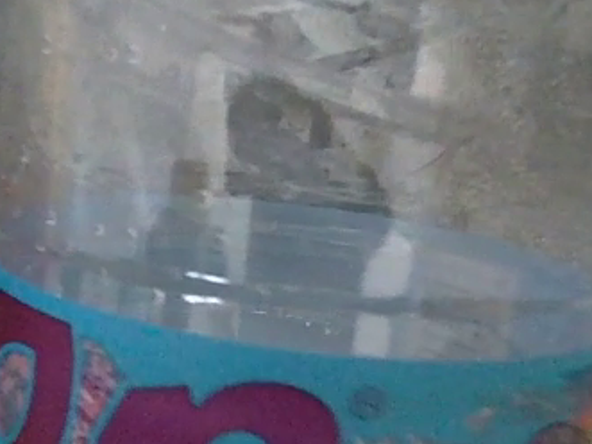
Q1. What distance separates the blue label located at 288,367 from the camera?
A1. 5.4 cm, roughly.

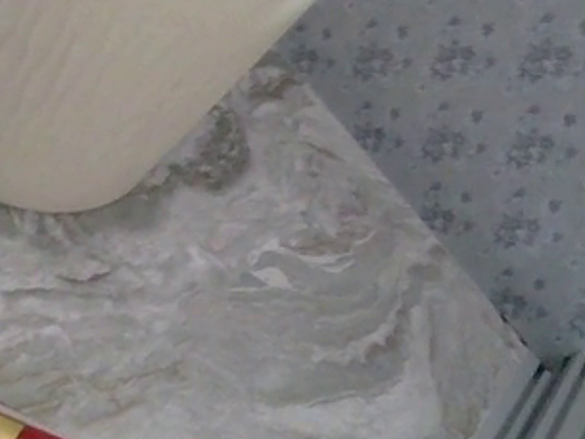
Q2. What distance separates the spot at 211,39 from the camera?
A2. 38.2 cm, roughly.

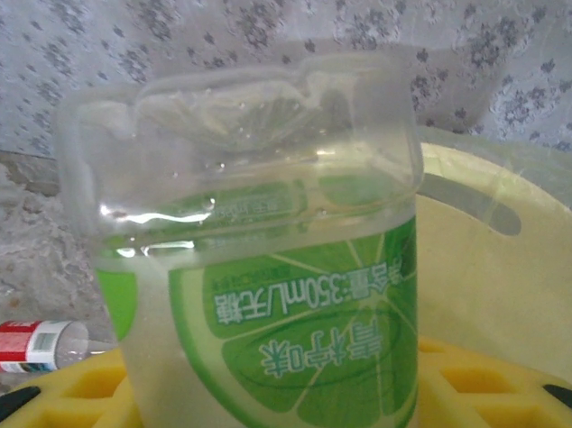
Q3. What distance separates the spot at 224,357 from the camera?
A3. 5.2 cm, roughly.

